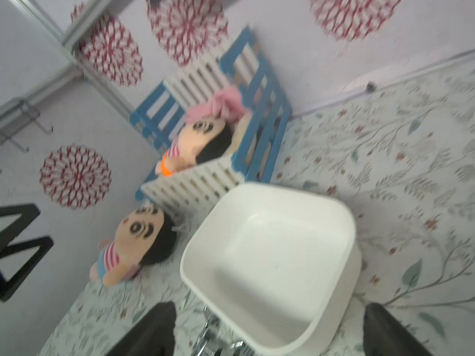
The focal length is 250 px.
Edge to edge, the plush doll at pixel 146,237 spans 8.3 cm.
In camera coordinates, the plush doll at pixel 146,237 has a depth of 47.3 cm.
